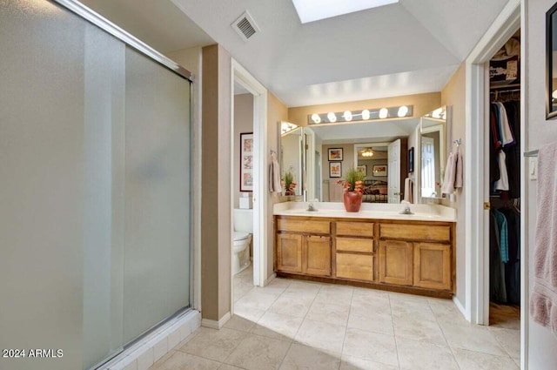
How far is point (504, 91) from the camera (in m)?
2.436
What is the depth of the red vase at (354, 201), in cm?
310.2
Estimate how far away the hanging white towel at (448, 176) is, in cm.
222.7
